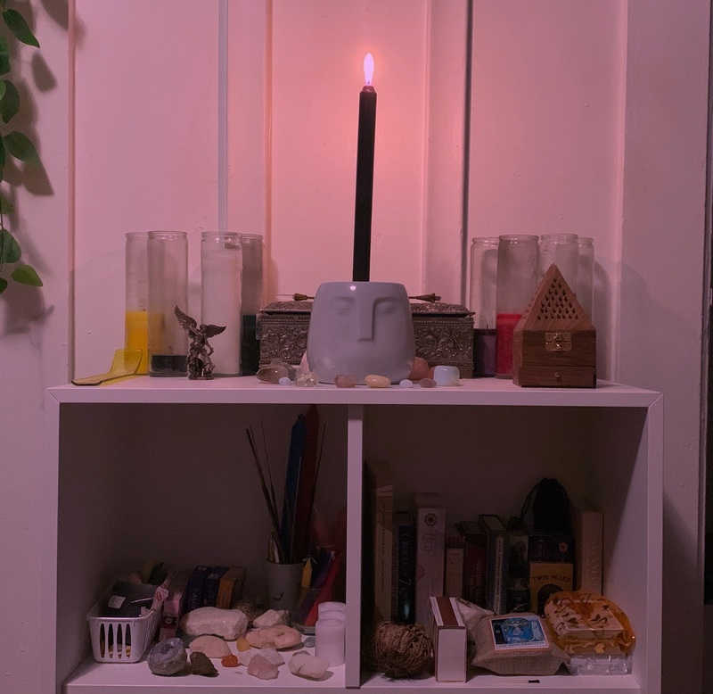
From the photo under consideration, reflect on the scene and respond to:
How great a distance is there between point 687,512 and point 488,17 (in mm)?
839

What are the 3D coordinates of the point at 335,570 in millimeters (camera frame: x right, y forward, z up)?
(-28, 923, -303)

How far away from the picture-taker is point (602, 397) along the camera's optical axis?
780 mm

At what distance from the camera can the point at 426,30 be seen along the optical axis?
1092mm

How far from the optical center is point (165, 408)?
1070 millimetres

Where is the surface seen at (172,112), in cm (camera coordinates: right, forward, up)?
(-29, 107, 37)

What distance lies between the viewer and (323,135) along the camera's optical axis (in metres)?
1.09

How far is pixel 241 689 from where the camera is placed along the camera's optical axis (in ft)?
2.56

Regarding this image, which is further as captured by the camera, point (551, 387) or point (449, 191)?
point (449, 191)

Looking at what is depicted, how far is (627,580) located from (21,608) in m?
0.89

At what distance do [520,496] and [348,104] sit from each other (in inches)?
26.8

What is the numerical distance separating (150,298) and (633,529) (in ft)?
2.33

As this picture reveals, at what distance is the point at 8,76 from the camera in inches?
40.9

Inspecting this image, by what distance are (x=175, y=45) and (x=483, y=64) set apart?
489 millimetres

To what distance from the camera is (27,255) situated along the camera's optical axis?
1045 millimetres

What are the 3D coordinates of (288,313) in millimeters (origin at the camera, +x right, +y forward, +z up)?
(-94, 939, 46)

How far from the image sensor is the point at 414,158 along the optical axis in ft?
3.63

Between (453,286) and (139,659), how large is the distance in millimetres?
679

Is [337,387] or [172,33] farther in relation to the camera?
[172,33]

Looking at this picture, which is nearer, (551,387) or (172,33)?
(551,387)

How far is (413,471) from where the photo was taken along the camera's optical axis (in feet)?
3.50
